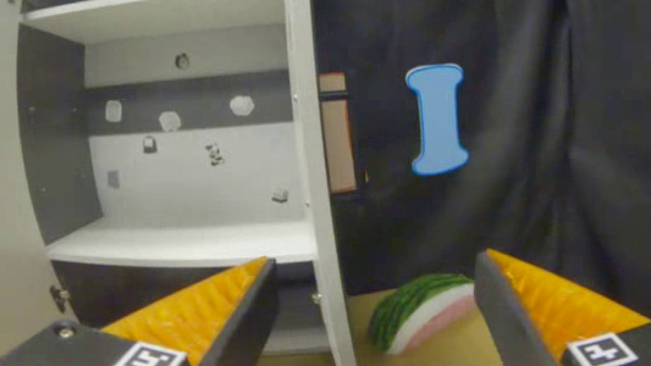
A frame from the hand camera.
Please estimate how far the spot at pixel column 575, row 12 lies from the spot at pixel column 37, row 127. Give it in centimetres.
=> 137.3 cm
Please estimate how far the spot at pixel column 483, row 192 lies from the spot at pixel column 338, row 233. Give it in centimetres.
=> 40.6 cm
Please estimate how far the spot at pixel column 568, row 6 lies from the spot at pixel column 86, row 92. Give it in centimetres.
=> 133.7 cm
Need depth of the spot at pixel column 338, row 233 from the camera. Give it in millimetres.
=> 994 mm
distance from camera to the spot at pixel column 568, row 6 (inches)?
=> 35.0 in
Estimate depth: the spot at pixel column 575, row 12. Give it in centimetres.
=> 87.2 cm
